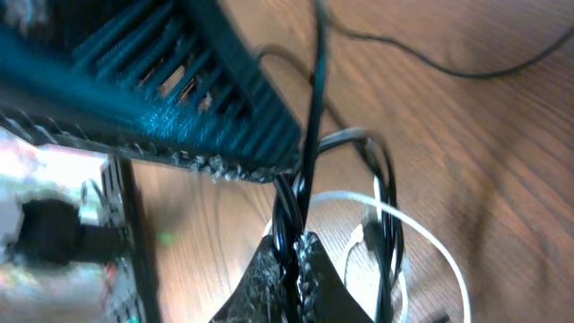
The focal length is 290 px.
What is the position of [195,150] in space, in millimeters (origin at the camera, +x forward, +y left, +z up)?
(72, 22, 2)

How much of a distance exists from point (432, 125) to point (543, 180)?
0.310ft

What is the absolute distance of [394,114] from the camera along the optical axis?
0.304 metres

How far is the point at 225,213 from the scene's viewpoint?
386 mm

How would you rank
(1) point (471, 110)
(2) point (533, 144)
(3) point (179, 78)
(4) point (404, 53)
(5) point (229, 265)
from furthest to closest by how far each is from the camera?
(5) point (229, 265) > (4) point (404, 53) > (1) point (471, 110) > (2) point (533, 144) > (3) point (179, 78)

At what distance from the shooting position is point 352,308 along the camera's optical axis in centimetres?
5.5

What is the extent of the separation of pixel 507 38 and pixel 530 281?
0.212m

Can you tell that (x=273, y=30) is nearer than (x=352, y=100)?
No

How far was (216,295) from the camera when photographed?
350 mm

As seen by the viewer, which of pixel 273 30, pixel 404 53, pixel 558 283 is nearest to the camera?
pixel 558 283

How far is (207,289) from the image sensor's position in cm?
36.1

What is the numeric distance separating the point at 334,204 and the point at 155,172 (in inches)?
13.59

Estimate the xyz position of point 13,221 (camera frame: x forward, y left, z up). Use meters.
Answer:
(0.325, 0.306, -0.069)

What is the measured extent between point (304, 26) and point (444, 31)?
19.5 centimetres

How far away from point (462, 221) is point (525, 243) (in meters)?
0.042

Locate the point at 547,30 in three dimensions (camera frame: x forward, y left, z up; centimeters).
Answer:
(25.3, -23.0, 11.3)

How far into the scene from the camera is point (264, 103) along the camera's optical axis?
7.9cm

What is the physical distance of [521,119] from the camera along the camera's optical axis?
0.240 meters

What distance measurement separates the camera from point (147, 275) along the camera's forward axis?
1.378 feet

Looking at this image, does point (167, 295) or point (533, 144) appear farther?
point (167, 295)

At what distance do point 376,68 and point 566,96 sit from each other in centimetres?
16.8

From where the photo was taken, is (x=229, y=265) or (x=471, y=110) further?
(x=229, y=265)

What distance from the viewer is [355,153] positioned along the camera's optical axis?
1.025 feet
